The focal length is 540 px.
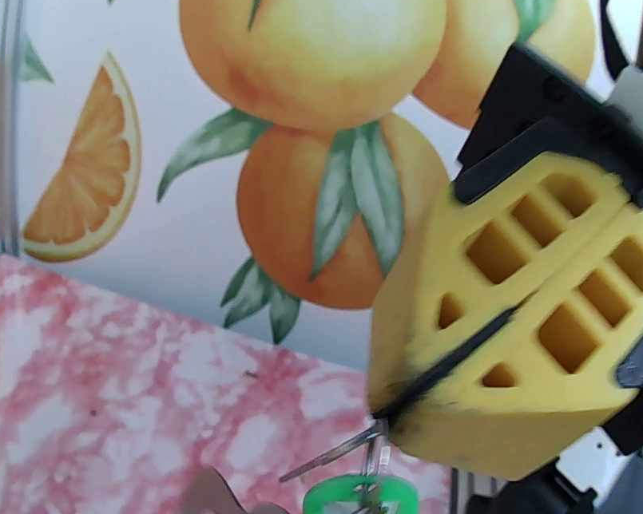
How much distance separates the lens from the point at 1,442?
44.1 centimetres

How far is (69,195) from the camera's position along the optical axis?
72.2 centimetres

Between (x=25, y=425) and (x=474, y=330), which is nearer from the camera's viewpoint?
(x=474, y=330)

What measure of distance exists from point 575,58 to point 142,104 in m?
0.532

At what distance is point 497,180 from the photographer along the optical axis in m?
0.097

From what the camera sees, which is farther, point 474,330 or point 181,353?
point 181,353

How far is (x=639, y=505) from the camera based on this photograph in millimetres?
546

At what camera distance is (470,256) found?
0.096 m

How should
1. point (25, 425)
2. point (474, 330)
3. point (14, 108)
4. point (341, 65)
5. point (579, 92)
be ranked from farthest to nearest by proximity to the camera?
1. point (14, 108)
2. point (341, 65)
3. point (25, 425)
4. point (579, 92)
5. point (474, 330)

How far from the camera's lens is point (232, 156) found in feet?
2.155

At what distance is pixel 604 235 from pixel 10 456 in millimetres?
528

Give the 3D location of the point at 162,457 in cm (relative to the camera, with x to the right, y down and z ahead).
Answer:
(-15.5, 19.7, 49.0)

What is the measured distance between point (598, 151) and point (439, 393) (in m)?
0.068

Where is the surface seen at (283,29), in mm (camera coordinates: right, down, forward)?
(-41, -263, 580)

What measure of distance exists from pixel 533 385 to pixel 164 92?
0.646 meters

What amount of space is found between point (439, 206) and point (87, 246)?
2.473 ft

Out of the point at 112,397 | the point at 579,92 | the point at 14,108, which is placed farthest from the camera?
the point at 14,108

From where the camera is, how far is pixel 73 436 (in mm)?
479

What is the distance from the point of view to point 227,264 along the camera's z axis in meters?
0.719

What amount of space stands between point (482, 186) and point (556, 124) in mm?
28

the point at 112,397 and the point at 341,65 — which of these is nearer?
the point at 112,397

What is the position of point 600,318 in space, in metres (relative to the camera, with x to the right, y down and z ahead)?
(0.048, 0.010, 0.083)

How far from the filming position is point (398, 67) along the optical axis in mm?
576
